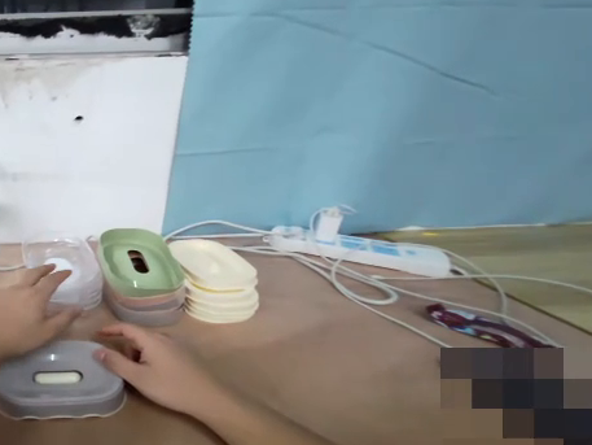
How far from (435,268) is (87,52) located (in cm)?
68.7

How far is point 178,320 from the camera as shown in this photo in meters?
0.56

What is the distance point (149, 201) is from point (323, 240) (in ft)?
0.98

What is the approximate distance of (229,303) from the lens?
0.58 meters

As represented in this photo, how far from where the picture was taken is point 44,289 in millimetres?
396

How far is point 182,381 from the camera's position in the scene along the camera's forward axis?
1.307 ft

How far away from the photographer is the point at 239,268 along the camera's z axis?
62.6cm

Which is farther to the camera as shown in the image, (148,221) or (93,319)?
(148,221)

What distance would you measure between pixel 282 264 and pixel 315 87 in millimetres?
375

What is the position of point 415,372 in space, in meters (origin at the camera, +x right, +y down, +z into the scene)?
(0.107, 0.211, 0.614)

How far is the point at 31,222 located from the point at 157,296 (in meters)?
0.30

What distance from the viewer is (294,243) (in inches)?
33.65

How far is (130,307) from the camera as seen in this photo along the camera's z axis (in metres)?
0.51

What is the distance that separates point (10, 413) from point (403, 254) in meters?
0.68

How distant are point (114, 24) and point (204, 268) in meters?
0.49

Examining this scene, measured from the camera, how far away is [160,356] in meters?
0.41

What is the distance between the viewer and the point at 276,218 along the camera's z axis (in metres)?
0.91

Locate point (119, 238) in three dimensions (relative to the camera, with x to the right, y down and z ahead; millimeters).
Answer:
(-198, 34, 536)

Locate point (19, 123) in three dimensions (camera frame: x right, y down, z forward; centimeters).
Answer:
(-36.1, -19.8, 52.5)
